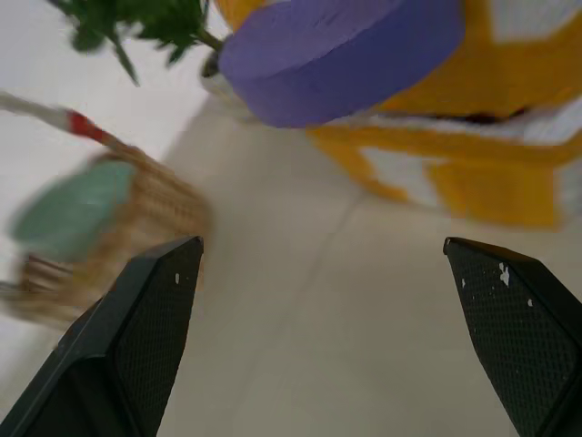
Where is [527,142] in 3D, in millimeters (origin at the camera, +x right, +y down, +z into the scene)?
(97, -32, 147)

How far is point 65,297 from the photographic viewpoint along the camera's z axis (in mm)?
340

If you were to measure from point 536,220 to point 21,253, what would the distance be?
1.577 ft

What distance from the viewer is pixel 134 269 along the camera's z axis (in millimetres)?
72

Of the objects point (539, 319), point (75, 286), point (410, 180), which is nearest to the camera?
point (539, 319)

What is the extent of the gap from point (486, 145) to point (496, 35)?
6.0 centimetres

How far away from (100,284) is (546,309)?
359 mm

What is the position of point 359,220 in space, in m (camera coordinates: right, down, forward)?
(0.055, 0.001, 0.289)

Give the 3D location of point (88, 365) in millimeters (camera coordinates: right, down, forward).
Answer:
(-31, 22, 55)

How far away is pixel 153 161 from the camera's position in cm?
39.7

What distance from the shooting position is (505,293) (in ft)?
0.244

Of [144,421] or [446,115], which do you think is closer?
[144,421]

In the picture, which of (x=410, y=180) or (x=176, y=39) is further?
(x=176, y=39)

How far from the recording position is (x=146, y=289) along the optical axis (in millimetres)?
66

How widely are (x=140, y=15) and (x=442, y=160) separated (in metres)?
0.313

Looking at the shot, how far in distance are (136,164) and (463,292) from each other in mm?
366

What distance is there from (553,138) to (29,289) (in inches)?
17.79

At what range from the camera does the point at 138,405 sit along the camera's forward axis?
6.3 centimetres

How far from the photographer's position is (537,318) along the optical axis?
0.211 feet

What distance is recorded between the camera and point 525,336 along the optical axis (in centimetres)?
6.8

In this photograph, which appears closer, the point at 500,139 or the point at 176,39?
the point at 500,139

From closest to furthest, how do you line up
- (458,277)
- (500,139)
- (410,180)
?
(458,277) → (500,139) → (410,180)

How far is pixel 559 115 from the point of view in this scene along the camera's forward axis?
5.24 inches
